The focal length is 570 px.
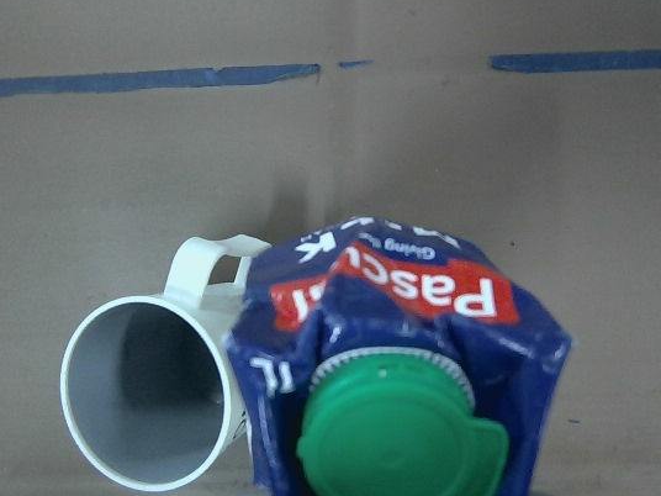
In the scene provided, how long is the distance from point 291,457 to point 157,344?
8.33 inches

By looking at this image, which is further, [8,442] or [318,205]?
[8,442]

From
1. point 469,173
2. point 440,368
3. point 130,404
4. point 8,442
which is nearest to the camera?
point 440,368

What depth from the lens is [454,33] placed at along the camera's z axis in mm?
308

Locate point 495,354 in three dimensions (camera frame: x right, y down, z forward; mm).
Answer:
(32, 20, 108)

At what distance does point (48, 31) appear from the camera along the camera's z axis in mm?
319

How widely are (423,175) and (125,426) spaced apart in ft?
0.656

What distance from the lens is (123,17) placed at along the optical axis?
0.316m

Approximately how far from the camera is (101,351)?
10.21 inches

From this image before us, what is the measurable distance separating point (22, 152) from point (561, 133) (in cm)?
30.2

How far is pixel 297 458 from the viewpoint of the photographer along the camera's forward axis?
107 mm

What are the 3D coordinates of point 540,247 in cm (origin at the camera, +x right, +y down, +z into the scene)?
(11.9, 0.0, 31.9)

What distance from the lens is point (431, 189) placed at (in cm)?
31.8

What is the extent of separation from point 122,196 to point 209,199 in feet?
0.163

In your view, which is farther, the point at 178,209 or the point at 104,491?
the point at 104,491

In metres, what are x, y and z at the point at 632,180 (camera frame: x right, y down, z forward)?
(0.167, -0.037, 0.312)

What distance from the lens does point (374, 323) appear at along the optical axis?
0.107 meters

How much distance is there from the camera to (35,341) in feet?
1.118

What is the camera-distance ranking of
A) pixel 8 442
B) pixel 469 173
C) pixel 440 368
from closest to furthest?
pixel 440 368, pixel 469 173, pixel 8 442

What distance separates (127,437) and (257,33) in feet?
0.713

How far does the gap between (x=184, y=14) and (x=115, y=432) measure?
0.719 feet

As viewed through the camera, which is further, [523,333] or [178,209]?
[178,209]

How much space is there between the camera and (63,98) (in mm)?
323
